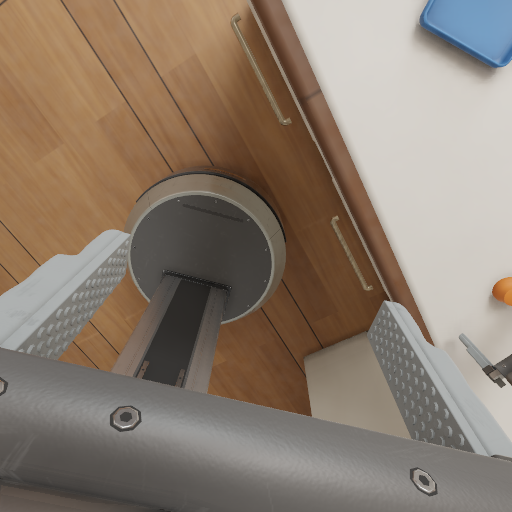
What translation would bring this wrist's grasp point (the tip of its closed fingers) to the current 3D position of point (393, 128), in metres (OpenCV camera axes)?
(0.182, -0.182, 0.308)

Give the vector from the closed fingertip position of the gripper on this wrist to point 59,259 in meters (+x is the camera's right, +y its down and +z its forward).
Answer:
(-0.062, -0.013, -0.041)

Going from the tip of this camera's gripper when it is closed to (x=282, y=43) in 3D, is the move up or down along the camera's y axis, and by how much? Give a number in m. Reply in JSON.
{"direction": "up", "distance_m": 0.276}

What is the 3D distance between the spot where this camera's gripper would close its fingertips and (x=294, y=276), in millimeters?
1283

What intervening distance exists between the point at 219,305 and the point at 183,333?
7.25 inches

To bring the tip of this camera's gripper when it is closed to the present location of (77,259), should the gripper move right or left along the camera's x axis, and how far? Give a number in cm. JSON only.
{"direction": "left", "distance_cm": 5.8}

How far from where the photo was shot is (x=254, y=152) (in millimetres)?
1227

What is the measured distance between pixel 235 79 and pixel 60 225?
861 mm

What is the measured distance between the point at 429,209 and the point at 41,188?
4.366ft

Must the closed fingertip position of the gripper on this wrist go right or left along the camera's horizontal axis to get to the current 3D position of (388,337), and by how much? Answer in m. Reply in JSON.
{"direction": "right", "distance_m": 0.053}

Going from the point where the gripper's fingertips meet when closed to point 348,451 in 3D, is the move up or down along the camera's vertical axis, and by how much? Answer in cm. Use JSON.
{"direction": "down", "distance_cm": 2.0}

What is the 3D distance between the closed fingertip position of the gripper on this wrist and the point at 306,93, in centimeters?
38.0

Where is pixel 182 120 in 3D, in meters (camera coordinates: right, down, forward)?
(-0.251, -0.463, 1.190)

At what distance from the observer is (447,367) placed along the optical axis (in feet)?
0.38

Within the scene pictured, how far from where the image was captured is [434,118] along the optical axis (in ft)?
1.49

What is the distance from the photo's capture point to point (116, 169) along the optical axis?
1264 millimetres

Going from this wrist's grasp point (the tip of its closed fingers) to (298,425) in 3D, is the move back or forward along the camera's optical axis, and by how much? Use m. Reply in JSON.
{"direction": "back", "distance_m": 0.090}

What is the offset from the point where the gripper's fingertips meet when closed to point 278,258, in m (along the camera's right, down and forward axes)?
(0.074, -0.005, 0.985)

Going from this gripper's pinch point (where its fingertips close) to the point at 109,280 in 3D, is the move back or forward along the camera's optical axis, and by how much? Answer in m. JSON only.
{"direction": "back", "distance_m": 0.024}

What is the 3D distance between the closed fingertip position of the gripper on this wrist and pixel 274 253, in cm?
95.9
